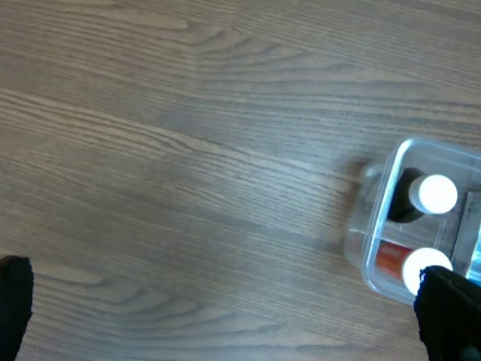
The container near (428, 229) sits 16 inches from the camera.
To reach the container near (428, 229), the hand has to go right.
